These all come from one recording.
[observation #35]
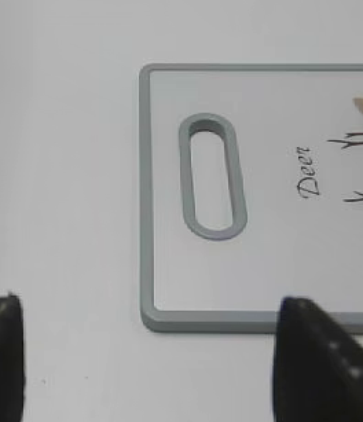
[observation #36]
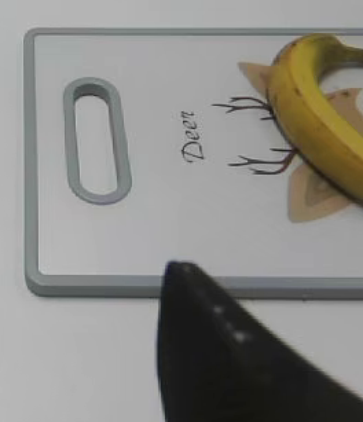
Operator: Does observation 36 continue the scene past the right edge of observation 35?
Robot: yes
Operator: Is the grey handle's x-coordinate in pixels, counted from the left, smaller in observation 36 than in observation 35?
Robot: yes
